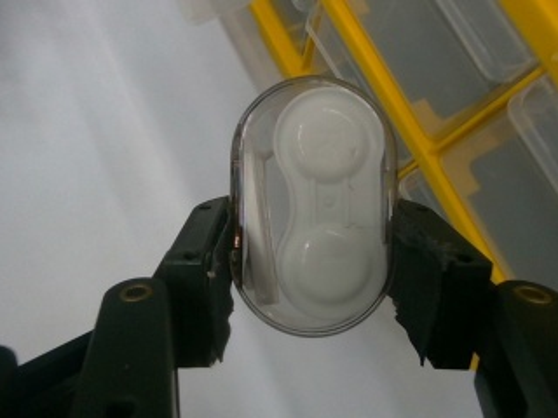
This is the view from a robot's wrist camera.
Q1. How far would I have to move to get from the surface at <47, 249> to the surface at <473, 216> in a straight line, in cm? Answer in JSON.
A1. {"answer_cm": 30.4}

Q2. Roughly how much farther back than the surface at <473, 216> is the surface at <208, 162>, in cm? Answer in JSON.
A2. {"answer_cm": 12.0}

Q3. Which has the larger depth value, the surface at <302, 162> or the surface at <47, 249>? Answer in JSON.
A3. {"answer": "surface at <47, 249>"}

